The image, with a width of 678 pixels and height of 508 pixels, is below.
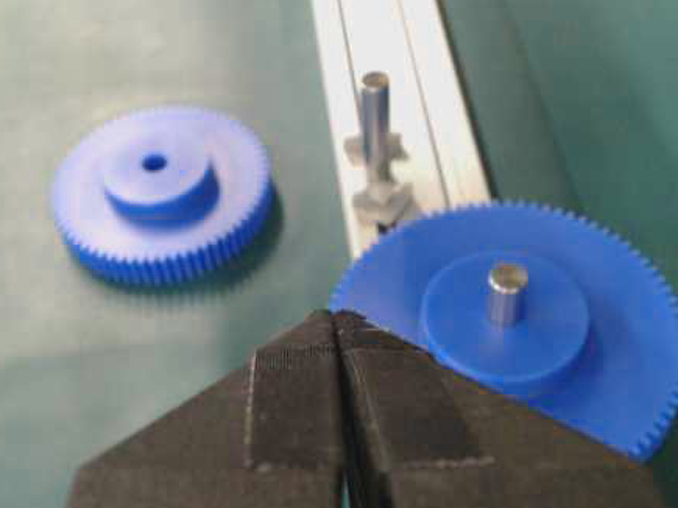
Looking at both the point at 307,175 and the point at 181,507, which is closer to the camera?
the point at 181,507

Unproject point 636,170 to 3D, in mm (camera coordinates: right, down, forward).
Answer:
(131, -36, 454)

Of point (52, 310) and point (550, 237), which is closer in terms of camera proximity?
point (550, 237)

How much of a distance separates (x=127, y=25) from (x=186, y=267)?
0.19m

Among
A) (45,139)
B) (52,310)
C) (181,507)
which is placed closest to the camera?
(181,507)

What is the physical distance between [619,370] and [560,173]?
14.4cm

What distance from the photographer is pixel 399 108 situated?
1.563ft

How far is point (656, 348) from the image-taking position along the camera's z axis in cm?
33.7

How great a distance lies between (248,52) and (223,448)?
1.485ft

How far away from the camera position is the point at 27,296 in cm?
43.5

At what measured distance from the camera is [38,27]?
0.56m

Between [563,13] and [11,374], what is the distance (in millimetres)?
326

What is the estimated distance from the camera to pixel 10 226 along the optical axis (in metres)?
0.46

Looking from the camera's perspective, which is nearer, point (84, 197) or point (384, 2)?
point (84, 197)

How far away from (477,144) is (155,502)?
399 mm

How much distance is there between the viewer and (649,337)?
0.34 m

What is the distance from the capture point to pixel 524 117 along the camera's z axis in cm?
48.2

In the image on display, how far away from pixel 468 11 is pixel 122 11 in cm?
19.0

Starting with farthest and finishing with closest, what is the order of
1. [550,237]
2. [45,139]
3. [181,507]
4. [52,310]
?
[45,139]
[52,310]
[550,237]
[181,507]

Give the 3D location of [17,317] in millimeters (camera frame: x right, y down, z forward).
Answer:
(-137, 27, 428)

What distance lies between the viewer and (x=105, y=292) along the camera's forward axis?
0.43 m

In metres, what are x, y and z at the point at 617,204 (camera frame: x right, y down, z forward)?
(0.119, -0.021, 0.441)

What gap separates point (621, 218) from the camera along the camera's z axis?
43.6 cm
